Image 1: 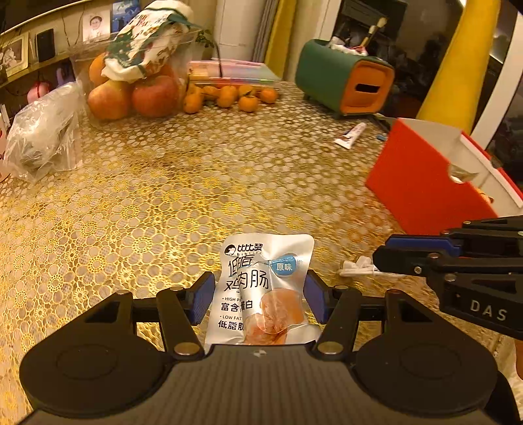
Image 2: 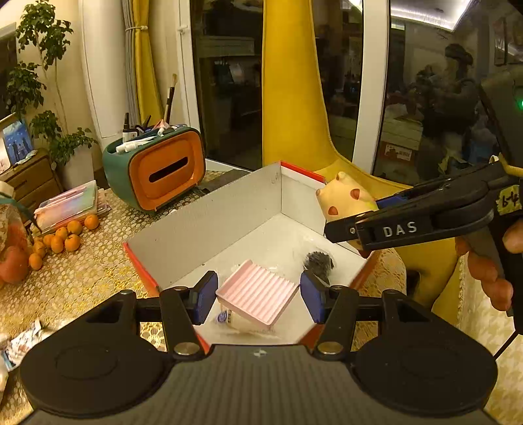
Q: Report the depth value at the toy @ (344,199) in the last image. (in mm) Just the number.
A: 201
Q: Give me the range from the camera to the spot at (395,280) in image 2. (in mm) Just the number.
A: 327
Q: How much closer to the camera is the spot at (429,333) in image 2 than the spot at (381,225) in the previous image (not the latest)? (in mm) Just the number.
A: 219
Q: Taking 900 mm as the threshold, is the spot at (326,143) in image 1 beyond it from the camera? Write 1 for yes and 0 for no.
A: 0
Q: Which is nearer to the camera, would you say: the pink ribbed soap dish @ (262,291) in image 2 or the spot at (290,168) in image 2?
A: pink ribbed soap dish @ (262,291) in image 2
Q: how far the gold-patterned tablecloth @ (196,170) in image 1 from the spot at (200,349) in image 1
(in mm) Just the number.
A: 252
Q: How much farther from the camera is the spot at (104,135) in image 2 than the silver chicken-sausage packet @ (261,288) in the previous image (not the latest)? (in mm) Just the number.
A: 1202
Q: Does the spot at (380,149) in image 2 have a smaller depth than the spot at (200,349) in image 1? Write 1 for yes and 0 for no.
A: 0
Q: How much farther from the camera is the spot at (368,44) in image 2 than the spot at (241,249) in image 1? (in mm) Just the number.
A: 517
